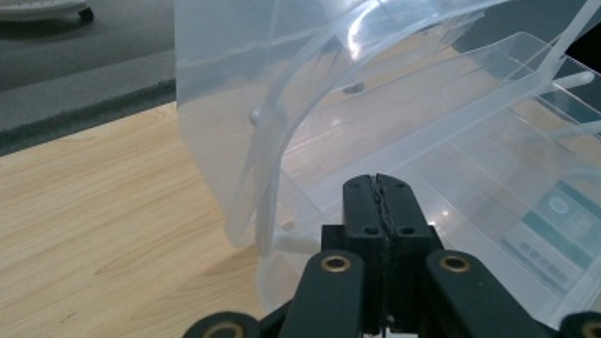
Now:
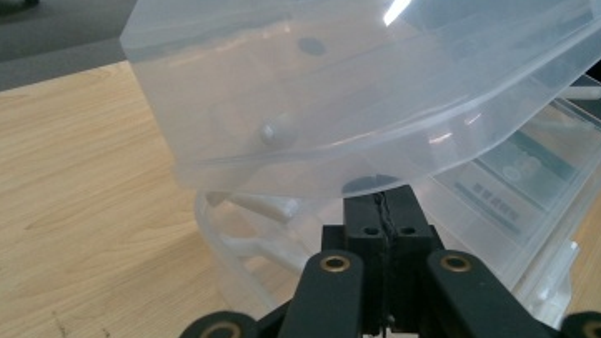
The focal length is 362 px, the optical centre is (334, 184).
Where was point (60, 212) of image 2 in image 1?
[124, 257]
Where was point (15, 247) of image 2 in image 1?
[86, 292]
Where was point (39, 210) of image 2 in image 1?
[105, 255]
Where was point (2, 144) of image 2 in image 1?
[73, 187]
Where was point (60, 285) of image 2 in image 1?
[125, 332]
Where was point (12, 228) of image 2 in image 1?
[83, 273]
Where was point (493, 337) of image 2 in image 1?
on the gripper
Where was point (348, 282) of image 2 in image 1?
on the gripper
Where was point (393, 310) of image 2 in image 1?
on the gripper
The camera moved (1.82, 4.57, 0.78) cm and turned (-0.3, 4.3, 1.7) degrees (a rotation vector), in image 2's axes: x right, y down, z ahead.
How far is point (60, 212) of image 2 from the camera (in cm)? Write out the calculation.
Match in image 1: (124, 257)
Lens distortion: small
Corrected for the turn = (124, 257) rotated by (0.3, -4.3, -1.7) degrees = (89, 265)
Shift in y = 265 - 212 = 53 px
Pixels from centre = 265 - 184 = 81 px
Depth = (focal length * move down - pixels from centre * move ahead) / shift = (362 * 4.57 - 81 * 0.78) / 53 = (1654.34 - 63.18) / 53 = 1591.16 / 53 = 30.0 cm
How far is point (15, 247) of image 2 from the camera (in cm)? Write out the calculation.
Match in image 1: (86, 292)
Lens distortion: small
Corrected for the turn = (86, 292) rotated by (0.3, -4.3, -1.7) degrees = (48, 304)
Shift in y = 304 - 247 = 57 px
Pixels from centre = 304 - 184 = 120 px
Depth = (focal length * move down - pixels from centre * move ahead) / shift = (362 * 4.57 - 120 * 0.78) / 57 = (1654.34 - 93.6) / 57 = 1560.74 / 57 = 27.4 cm
